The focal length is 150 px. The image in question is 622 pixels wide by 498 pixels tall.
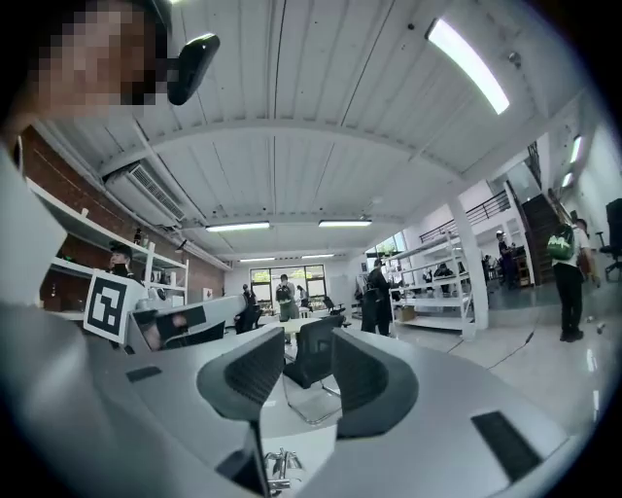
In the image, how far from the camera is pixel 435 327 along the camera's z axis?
2135 millimetres

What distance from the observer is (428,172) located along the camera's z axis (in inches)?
75.25

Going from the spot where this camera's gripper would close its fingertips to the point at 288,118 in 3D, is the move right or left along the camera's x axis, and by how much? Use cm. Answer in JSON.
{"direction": "left", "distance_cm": 19.9}

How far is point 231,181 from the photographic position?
1912mm

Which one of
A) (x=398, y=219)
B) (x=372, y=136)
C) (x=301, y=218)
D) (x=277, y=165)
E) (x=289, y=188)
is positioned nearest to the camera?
(x=372, y=136)

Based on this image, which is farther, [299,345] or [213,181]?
[213,181]

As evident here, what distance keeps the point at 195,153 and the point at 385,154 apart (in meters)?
2.459

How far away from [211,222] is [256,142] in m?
1.920

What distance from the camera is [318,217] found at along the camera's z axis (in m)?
3.049

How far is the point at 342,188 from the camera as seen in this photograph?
235.4 cm

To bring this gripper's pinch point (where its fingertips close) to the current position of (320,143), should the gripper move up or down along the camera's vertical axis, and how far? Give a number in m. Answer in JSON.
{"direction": "up", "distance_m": 1.393}

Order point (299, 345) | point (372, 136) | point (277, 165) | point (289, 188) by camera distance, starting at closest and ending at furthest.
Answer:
point (299, 345) → point (372, 136) → point (277, 165) → point (289, 188)

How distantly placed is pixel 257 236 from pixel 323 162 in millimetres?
2539

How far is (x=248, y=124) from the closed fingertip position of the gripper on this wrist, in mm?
1738

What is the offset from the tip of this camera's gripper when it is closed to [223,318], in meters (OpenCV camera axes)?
(-0.080, 0.012, 0.026)

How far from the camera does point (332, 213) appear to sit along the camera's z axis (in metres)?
3.125

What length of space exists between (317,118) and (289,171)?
83.4cm

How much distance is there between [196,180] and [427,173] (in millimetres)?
3700

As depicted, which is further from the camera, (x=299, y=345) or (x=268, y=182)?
(x=268, y=182)

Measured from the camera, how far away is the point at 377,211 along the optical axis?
3164 mm

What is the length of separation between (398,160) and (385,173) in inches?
11.73

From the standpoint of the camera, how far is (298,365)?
1.108 meters

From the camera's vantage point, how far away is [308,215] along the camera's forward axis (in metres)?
3.009

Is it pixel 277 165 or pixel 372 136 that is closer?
pixel 372 136

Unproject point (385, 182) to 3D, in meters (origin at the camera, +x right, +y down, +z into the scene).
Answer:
(1.329, -1.247, 2.224)

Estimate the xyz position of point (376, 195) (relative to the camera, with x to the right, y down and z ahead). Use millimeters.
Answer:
(1313, -1147, 2571)

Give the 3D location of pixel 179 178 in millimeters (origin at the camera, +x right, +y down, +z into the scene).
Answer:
(-1868, -1106, 1588)
